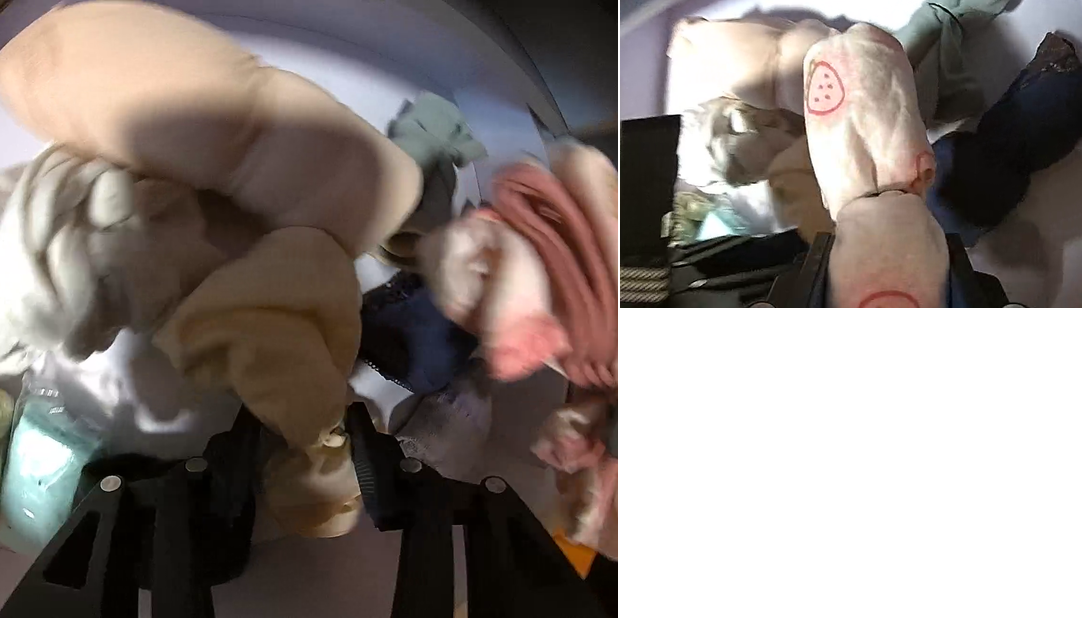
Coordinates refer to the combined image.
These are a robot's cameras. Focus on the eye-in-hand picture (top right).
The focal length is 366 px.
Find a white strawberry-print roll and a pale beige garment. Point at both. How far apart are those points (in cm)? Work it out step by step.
White strawberry-print roll: pixel (871, 112), depth ≈ 12.1 cm
Pale beige garment: pixel (734, 64), depth ≈ 22.6 cm
Gap in the image plane ≈ 10.6 cm
Depth gap = 22.6 − 12.1 = 10.5 cm
Straight-line distance = √(gap in the image plane² + depth gap²) = √(10.6² + 10.5²) = 14.9 cm
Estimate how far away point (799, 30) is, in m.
0.23
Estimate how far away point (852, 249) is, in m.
0.10
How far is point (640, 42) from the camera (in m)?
0.31
